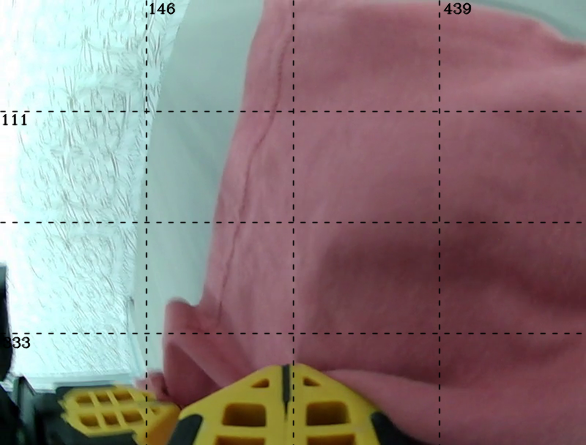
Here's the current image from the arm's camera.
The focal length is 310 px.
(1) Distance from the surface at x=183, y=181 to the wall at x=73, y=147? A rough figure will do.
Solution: 26 centimetres
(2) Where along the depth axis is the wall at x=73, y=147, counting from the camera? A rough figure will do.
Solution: 32 centimetres
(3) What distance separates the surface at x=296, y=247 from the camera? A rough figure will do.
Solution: 10 centimetres
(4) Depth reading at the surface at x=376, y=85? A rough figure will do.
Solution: 8 centimetres
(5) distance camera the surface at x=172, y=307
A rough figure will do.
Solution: 15 centimetres
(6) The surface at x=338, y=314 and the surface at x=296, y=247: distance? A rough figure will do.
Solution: 3 centimetres
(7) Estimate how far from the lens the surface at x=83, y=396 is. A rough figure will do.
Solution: 11 centimetres
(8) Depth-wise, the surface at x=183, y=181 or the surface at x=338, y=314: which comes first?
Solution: the surface at x=338, y=314
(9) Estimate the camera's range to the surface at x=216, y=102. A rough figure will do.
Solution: 15 centimetres
